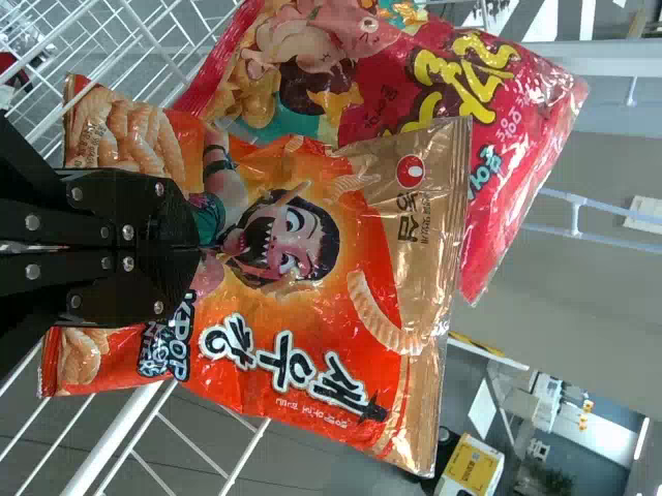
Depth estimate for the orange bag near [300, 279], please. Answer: From where the picture was taken, the orange bag near [300, 279] is about 17.9 centimetres away.
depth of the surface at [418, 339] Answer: The z-distance from the camera to the surface at [418, 339] is 18.0 centimetres.
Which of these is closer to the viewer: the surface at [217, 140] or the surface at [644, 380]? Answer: The surface at [217, 140] and the surface at [644, 380] differ in depth, and the closer of them is the surface at [217, 140].
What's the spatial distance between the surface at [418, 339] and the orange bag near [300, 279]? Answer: The segment joining the surface at [418, 339] and the orange bag near [300, 279] has a length of 5.8 centimetres.
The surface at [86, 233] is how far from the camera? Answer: The depth of the surface at [86, 233] is 11.6 centimetres.
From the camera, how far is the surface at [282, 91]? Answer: The picture puts the surface at [282, 91] at a depth of 23.3 centimetres.
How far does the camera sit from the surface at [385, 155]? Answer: The range from the camera to the surface at [385, 155] is 18.3 centimetres.
